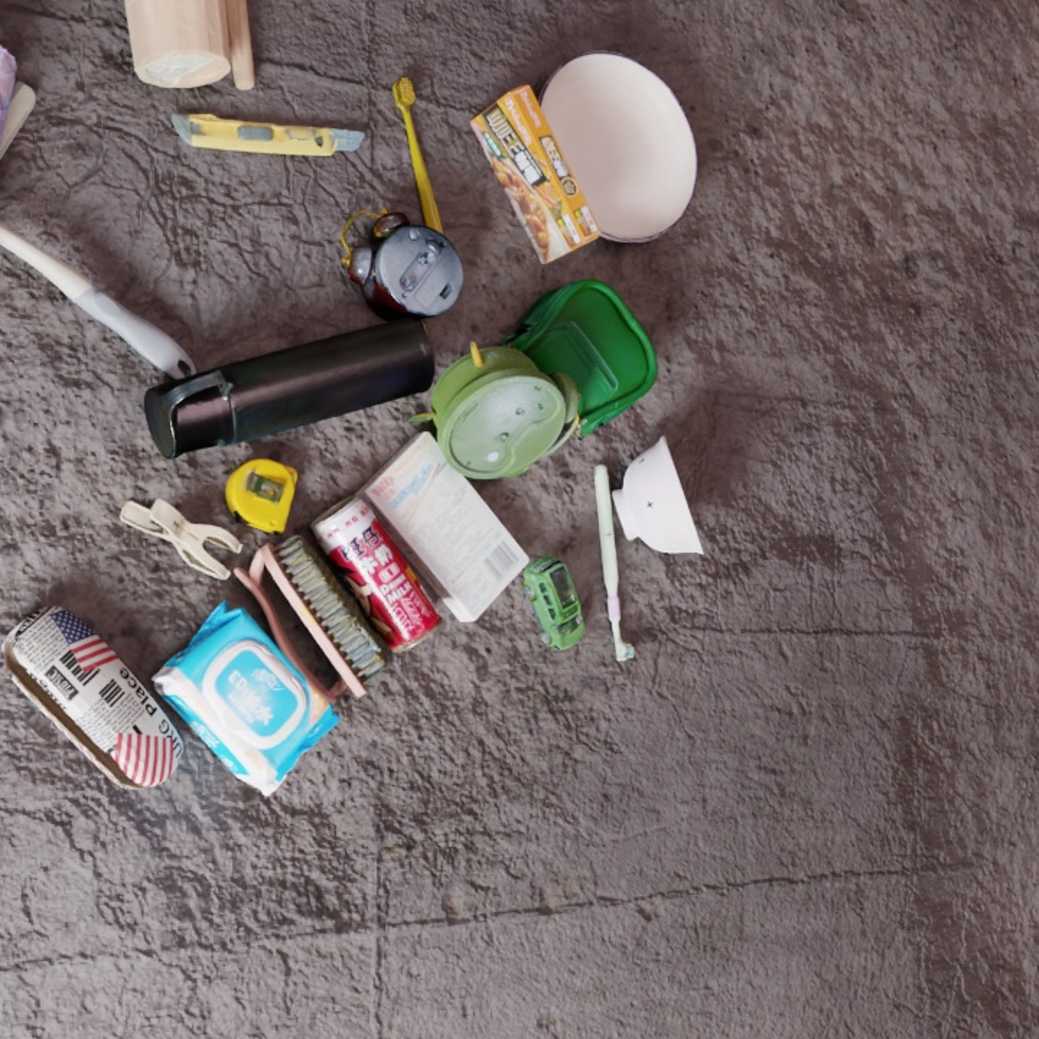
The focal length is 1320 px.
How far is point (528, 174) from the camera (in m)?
1.230
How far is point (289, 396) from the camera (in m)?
1.065
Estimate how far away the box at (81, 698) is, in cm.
100.4
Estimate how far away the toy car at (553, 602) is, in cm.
122.2
